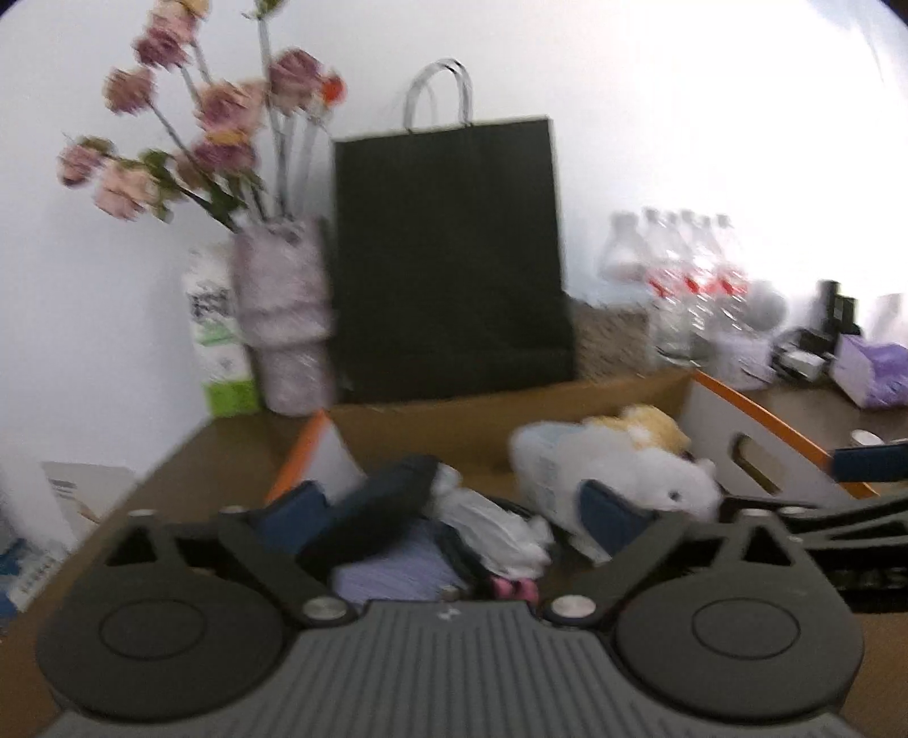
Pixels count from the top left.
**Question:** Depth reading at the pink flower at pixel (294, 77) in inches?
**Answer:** 12.7 inches

